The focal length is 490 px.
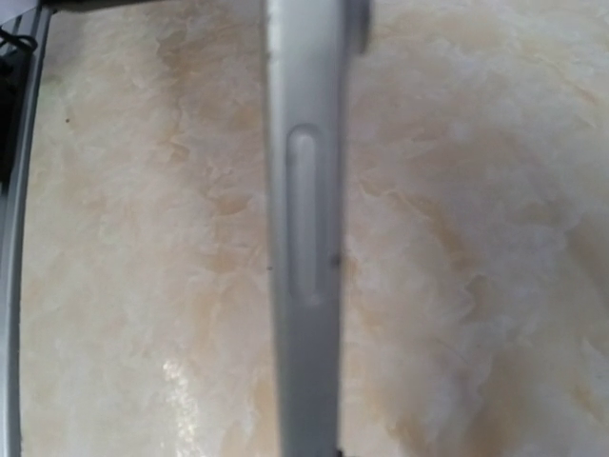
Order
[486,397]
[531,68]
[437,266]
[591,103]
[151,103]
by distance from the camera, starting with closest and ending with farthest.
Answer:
[486,397], [437,266], [591,103], [531,68], [151,103]

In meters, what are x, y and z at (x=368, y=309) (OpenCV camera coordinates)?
(0.031, 0.037, 0.217)

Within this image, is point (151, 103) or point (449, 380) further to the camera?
point (151, 103)

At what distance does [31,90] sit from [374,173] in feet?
1.096

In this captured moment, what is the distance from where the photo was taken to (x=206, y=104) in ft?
1.073

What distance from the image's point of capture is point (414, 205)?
243 millimetres

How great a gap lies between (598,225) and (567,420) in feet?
0.316

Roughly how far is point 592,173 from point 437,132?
87 millimetres

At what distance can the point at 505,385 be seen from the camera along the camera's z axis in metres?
0.184

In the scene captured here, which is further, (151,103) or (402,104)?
(151,103)

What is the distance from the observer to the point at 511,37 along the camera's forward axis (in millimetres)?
300

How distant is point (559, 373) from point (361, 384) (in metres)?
0.083

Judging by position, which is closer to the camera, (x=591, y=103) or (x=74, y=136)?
(x=591, y=103)

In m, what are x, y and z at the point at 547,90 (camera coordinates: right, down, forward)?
(0.149, -0.083, 0.267)

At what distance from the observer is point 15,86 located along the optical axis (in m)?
0.400

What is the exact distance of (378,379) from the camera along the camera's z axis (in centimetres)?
19.8

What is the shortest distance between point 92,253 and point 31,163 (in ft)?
0.407

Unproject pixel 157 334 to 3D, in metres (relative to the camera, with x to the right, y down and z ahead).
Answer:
(-0.071, 0.052, 0.233)

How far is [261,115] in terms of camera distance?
30.7 centimetres

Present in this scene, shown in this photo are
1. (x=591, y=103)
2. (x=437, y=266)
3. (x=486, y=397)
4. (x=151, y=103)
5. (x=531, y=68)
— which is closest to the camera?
(x=486, y=397)

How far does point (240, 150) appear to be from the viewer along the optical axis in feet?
0.961

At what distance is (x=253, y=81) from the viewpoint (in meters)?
0.330

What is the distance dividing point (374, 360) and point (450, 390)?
0.035m
